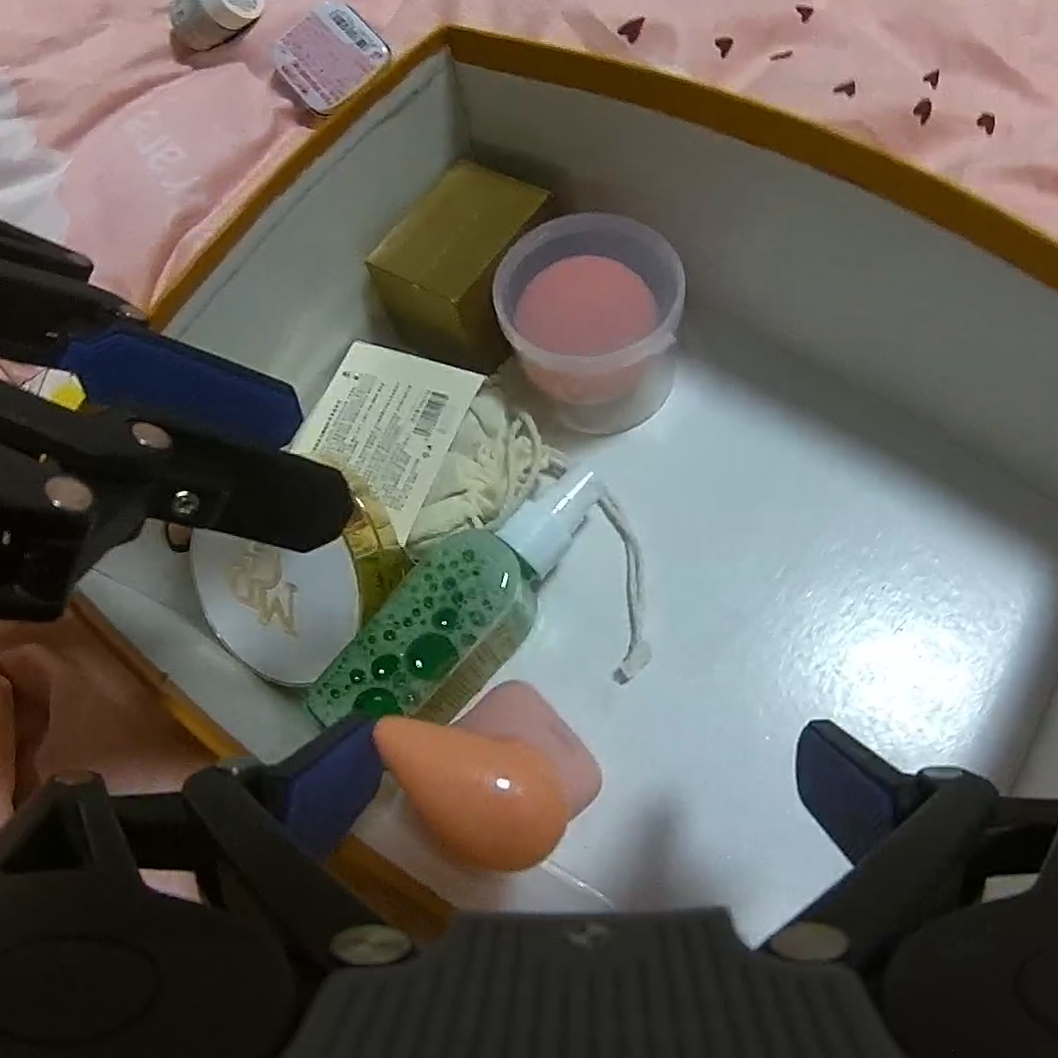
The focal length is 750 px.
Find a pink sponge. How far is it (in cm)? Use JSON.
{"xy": [592, 316], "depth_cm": 23.6}
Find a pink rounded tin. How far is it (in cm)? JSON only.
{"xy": [327, 60], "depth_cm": 27.0}
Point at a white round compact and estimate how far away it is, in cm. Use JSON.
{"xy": [274, 596], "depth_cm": 21.4}
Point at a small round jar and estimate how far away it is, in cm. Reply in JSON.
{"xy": [219, 3], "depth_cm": 24.9}
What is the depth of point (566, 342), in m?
0.234
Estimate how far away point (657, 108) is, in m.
0.196
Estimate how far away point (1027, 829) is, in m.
0.073
